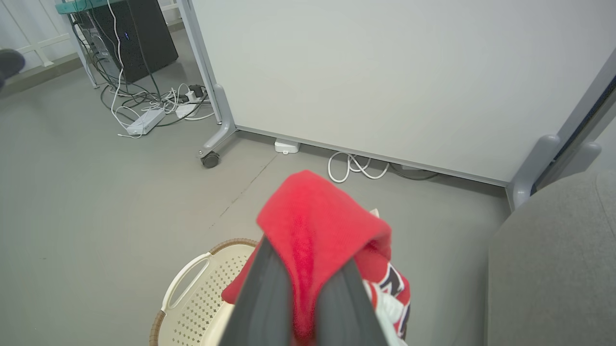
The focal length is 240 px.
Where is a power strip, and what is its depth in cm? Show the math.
Pixel: (141, 122)
Opposite edges: (130, 135), (163, 109)
Size in the image = sqrt((163 - 130)**2 + (135 - 109)**2) = 42 px
Real size ~ 21.2 cm
Distance = focal length * real size / size in the image = 240 * 21.2 / 42 = 121.1 cm
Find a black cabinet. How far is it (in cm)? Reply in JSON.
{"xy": [139, 33], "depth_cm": 156.8}
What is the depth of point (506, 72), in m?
0.46
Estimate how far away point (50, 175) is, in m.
0.91
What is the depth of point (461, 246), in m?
0.58
